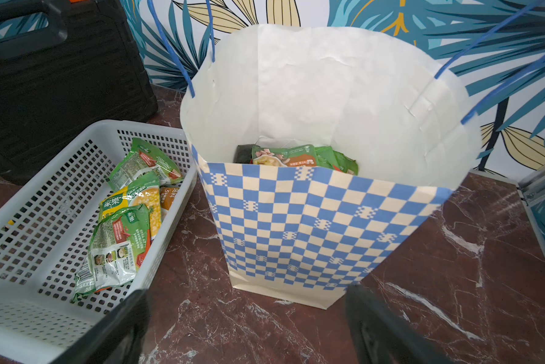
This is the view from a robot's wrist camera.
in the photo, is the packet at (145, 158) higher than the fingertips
Yes.
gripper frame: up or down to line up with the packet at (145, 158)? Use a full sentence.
In the end effector's frame, pointing straight at the packet at (145, 158) requires the gripper to move down.
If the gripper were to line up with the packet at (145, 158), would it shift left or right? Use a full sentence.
Aligning the TCP with the packet at (145, 158) requires a shift to the left.
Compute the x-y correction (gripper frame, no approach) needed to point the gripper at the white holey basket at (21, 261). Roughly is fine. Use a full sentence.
The sideways and vertical offset from the gripper's axis to the white holey basket at (21, 261) is 0.37 metres left and 0.17 metres down.
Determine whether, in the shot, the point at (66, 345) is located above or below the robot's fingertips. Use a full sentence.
In the shot, the point at (66, 345) is below the robot's fingertips.
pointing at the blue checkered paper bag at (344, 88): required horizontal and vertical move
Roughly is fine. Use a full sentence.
The in-plane displacement between the gripper axis and the blue checkered paper bag at (344, 88) amounts to 0.15 metres right and 0.06 metres up.
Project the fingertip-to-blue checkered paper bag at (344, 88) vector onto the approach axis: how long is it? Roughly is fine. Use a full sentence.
The blue checkered paper bag at (344, 88) lies ahead of the gripper tips, along the gripper axis, by 0.30 metres.
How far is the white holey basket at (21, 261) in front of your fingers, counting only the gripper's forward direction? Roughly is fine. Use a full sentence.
The along-axis distance from the fingertips to the white holey basket at (21, 261) works out to 0.18 metres.
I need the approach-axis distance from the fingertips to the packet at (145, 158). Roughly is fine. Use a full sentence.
The approach-axis offset between the TCP and the packet at (145, 158) is 0.37 metres.
